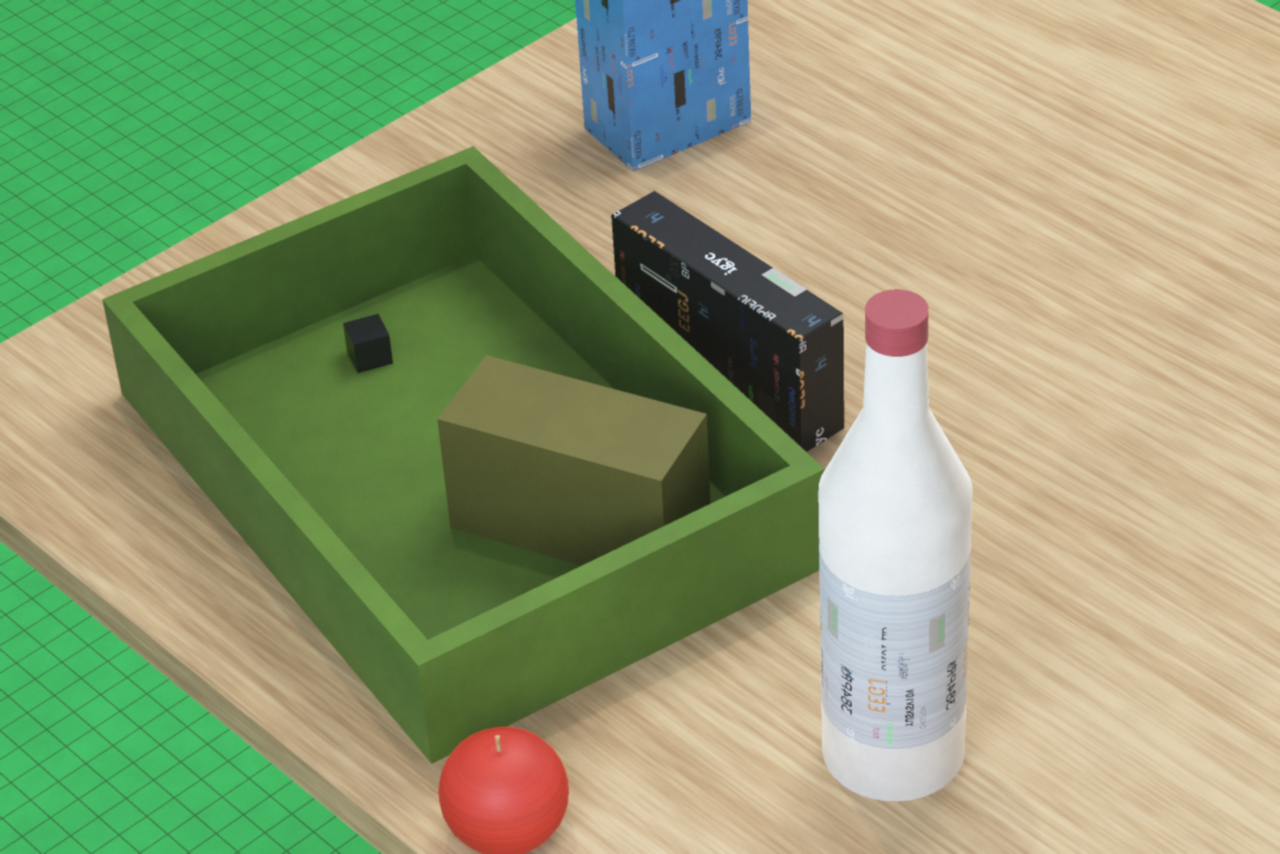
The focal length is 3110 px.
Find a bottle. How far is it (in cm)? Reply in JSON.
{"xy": [894, 575], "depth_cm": 152.4}
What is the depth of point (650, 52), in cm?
201.1
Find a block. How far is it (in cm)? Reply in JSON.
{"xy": [567, 462], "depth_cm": 172.4}
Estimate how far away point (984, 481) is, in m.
1.815
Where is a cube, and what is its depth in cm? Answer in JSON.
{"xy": [368, 343], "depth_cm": 190.2}
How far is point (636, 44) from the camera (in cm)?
200.1
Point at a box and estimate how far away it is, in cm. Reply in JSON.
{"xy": [737, 315], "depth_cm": 182.1}
